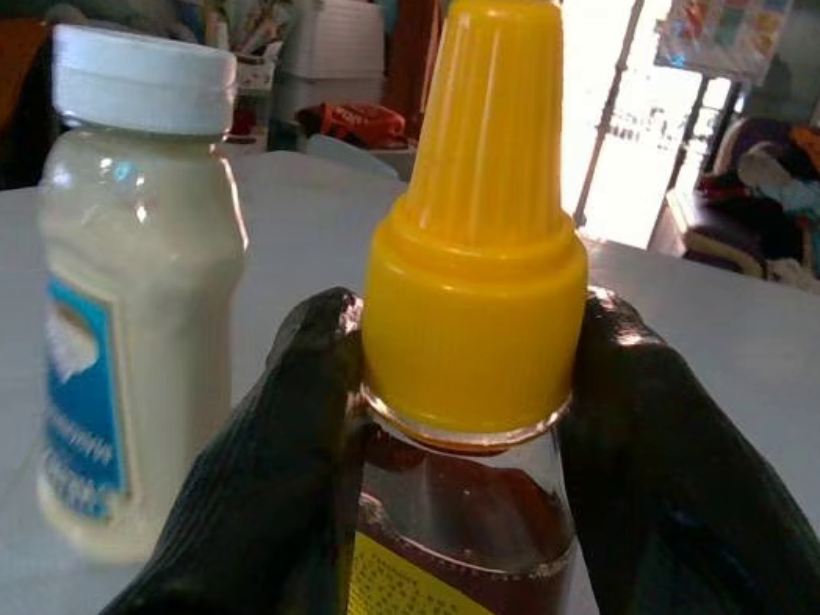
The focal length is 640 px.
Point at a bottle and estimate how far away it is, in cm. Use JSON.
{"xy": [144, 235], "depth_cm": 14.4}
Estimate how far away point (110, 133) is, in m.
0.14
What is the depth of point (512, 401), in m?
0.07
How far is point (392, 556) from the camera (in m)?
0.09
